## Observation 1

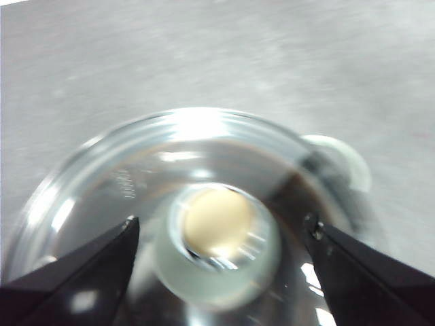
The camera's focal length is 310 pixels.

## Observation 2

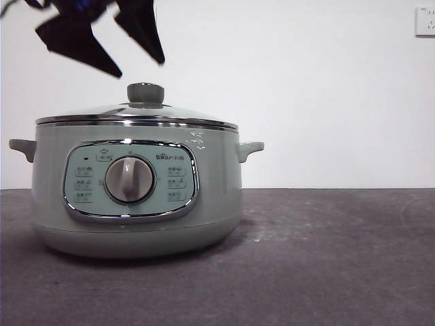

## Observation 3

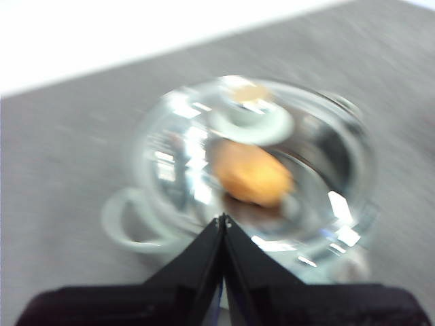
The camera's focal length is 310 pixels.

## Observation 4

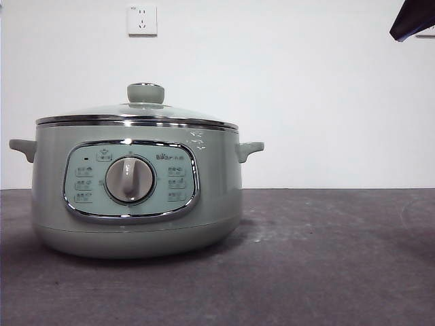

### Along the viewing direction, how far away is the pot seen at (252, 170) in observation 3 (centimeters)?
34.3 centimeters

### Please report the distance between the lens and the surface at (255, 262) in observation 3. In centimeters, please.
8.9 centimeters

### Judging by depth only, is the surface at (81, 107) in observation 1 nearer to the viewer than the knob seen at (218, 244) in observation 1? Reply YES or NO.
NO

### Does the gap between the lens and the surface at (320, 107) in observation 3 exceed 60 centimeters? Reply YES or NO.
NO

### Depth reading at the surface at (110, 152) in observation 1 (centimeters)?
23.5 centimeters

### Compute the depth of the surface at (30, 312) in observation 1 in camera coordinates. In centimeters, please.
6.7 centimeters

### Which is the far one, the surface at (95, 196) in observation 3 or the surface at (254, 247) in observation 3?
the surface at (95, 196) in observation 3

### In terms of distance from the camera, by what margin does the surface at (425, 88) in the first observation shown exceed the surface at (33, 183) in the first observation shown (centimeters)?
13.7 centimeters

